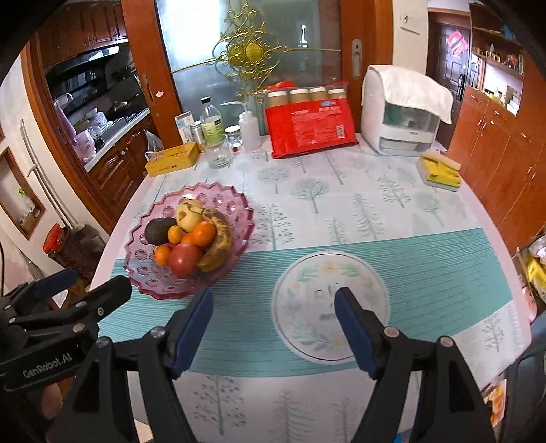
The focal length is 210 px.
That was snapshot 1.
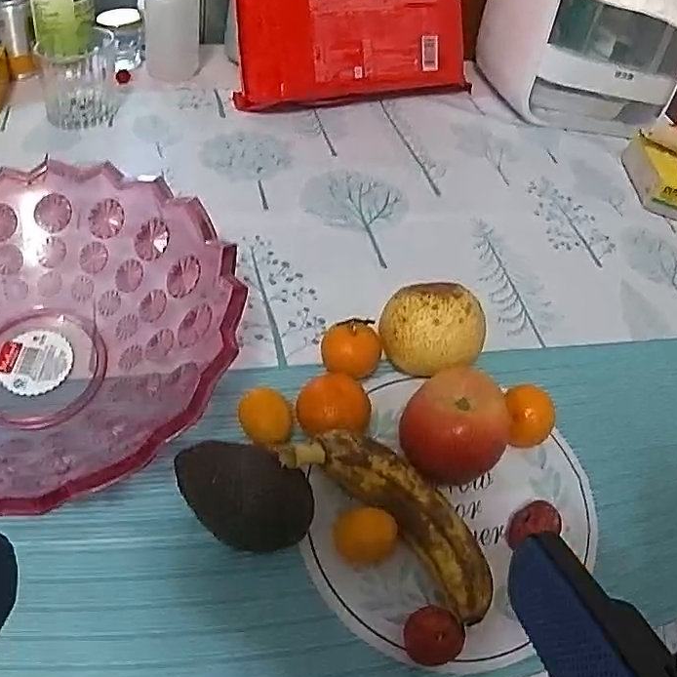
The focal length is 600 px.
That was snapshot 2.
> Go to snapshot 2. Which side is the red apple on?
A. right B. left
A.
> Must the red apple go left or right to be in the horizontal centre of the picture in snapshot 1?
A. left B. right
B.
